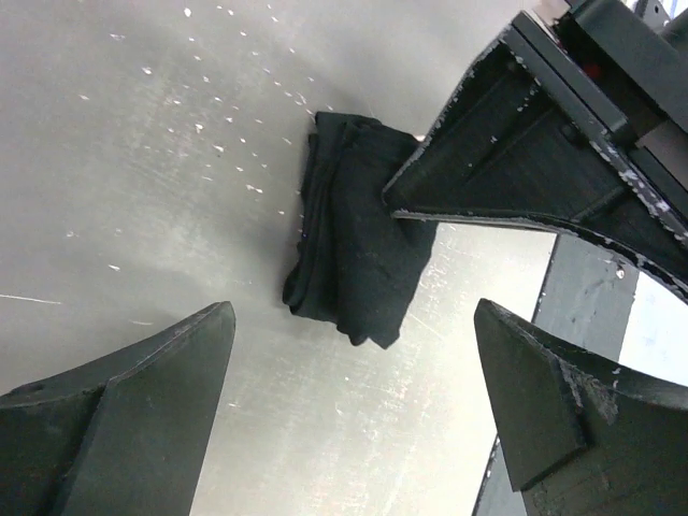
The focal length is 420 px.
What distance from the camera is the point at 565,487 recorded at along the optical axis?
85mm

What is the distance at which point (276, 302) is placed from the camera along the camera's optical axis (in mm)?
195

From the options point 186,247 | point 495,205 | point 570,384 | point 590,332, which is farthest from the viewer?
point 590,332

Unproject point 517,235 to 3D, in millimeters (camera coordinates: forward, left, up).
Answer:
(282, -113, 15)

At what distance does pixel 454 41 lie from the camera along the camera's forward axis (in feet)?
0.81

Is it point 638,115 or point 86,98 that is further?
point 86,98

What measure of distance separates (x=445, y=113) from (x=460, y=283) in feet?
0.42

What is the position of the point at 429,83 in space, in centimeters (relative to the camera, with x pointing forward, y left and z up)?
(23.7, -4.5, 10.0)

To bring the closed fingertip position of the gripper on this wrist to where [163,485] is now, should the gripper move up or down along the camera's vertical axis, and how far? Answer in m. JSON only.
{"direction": "down", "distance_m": 0.034}

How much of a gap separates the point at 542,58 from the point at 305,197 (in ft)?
0.36

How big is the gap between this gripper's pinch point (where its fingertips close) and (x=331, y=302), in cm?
4.8

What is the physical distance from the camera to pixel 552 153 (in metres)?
0.13

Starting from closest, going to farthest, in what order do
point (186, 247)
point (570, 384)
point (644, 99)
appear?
point (570, 384) < point (644, 99) < point (186, 247)

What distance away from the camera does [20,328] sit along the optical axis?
0.478 feet

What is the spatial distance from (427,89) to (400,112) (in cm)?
2.5

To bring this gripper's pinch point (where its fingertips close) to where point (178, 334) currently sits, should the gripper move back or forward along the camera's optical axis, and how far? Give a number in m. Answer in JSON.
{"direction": "back", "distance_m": 0.039}

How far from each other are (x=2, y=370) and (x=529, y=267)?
0.29 metres

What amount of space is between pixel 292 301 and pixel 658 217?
141mm

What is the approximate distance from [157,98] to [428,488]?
0.25 meters

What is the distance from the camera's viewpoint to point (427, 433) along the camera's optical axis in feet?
0.81

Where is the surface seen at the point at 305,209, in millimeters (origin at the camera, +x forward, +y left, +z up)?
(197, 20, 23)

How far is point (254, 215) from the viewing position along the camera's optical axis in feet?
0.62

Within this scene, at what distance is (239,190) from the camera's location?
7.24 inches

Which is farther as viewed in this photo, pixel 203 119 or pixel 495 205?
pixel 203 119

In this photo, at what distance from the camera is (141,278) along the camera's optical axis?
6.50 inches

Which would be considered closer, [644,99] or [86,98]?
[644,99]

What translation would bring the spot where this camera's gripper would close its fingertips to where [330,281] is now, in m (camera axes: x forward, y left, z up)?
(0.045, 0.010, 0.009)
